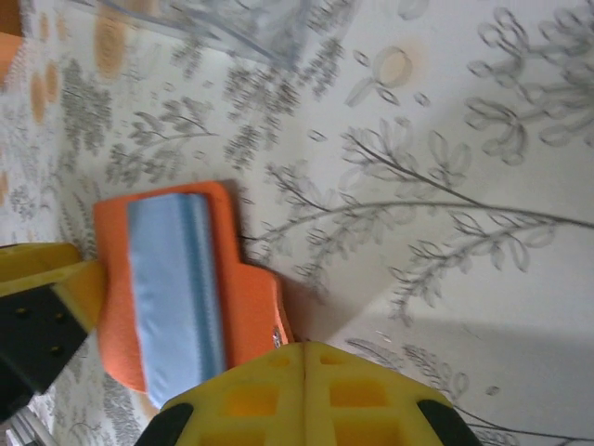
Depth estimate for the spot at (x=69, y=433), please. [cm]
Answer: Roughly 33.2 centimeters.
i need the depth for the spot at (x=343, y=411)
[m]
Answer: Roughly 0.061 meters.
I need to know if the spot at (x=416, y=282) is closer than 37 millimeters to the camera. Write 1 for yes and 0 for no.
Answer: 0
